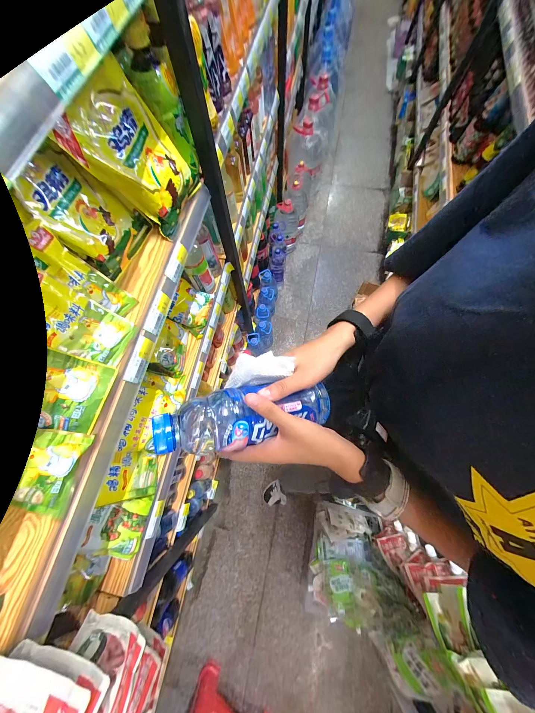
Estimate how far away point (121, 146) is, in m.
0.36
